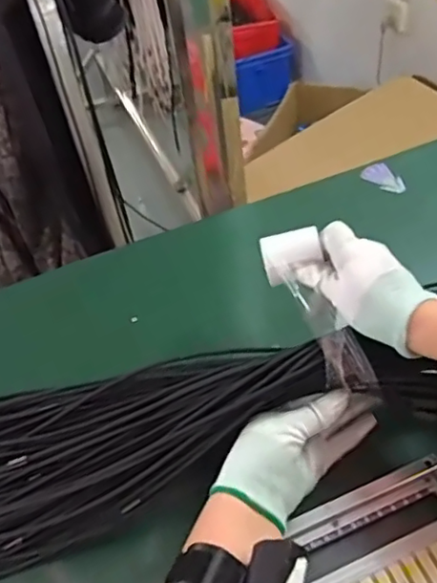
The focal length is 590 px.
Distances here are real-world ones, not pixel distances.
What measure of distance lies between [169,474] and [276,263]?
19.4 cm

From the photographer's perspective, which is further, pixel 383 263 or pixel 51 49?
pixel 51 49

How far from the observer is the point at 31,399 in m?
0.57

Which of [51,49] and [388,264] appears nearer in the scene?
[388,264]

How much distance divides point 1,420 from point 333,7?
5.815ft

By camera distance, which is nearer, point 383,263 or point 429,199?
point 383,263

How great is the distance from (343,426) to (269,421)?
8.3cm

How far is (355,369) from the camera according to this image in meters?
0.48

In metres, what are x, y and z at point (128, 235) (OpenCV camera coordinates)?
(-0.170, -0.108, 1.131)

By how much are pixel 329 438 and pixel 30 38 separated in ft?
2.28

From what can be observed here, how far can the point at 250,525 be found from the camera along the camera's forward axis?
43.0 cm

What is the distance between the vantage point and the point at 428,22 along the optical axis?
149.7cm

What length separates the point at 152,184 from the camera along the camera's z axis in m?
2.02

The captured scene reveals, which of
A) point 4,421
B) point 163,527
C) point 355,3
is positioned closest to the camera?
point 163,527

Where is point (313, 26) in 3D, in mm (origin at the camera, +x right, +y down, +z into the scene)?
(334, -930, 2012)

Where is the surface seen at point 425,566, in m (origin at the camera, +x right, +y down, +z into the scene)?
(0.156, 0.205, 0.452)

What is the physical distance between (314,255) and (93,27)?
621 mm

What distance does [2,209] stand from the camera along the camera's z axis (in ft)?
3.58

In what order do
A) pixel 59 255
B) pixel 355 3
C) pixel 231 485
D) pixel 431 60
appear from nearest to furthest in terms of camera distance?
pixel 231 485, pixel 59 255, pixel 431 60, pixel 355 3

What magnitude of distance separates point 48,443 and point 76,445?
27 mm

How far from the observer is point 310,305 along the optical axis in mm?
508

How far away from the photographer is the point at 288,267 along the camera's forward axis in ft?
1.68

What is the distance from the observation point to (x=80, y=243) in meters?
1.08
